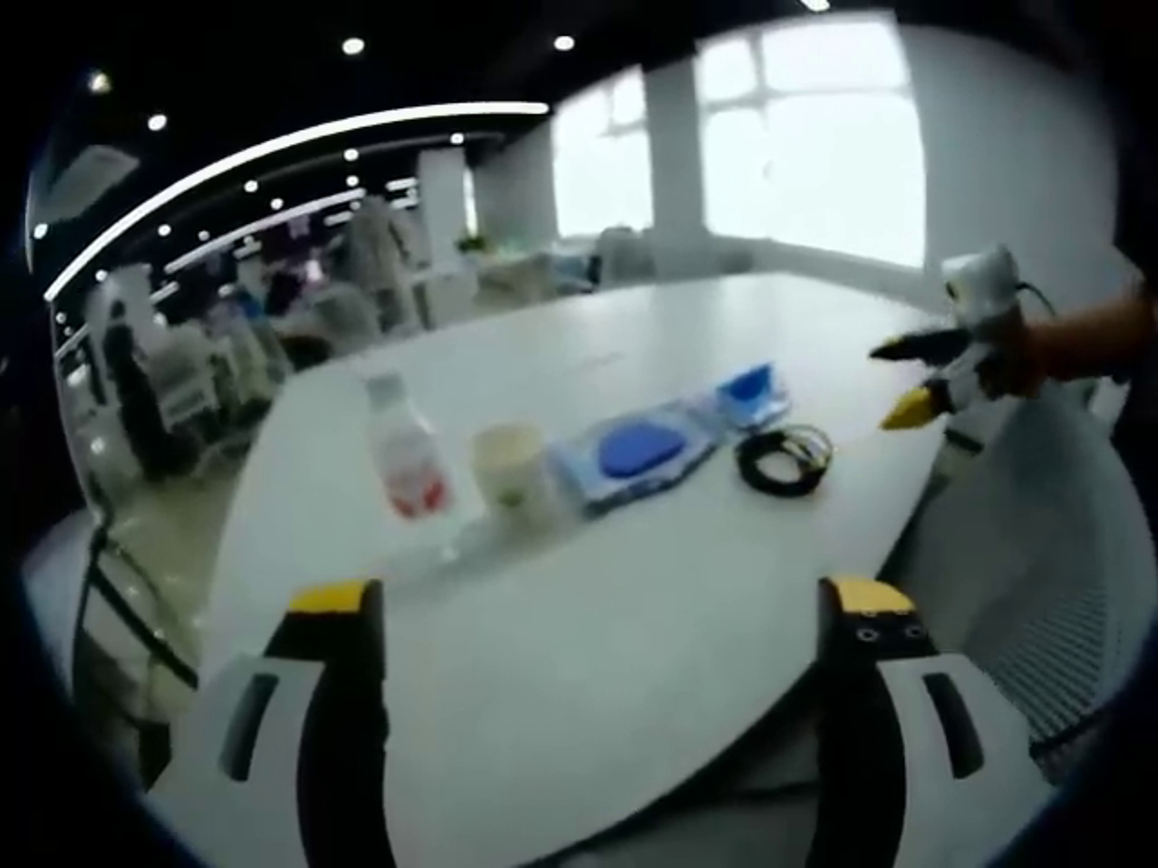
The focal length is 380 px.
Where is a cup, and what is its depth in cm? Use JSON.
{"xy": [512, 478], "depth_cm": 31.5}
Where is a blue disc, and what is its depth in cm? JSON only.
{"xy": [637, 447], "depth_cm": 43.9}
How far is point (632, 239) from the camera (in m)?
2.36
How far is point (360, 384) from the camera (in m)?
0.72
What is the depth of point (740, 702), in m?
0.19
